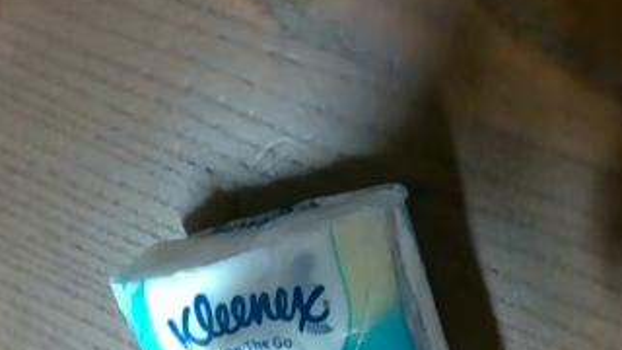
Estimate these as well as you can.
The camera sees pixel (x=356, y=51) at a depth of 11.7 cm.
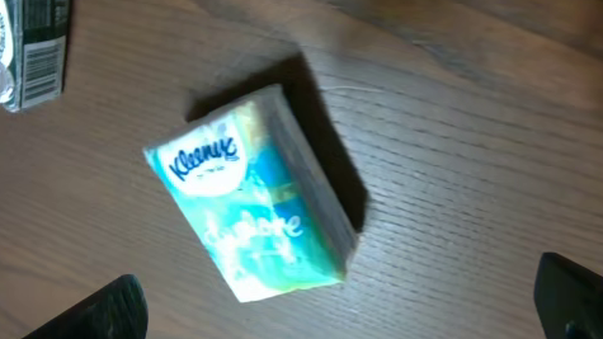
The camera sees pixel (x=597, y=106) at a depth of 12.0 cm.
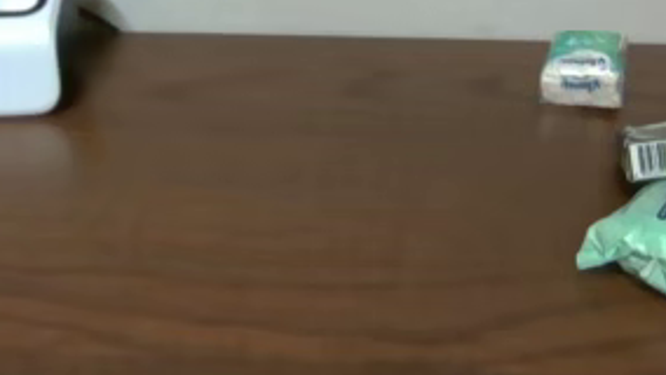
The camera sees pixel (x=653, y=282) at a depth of 35.6 cm.
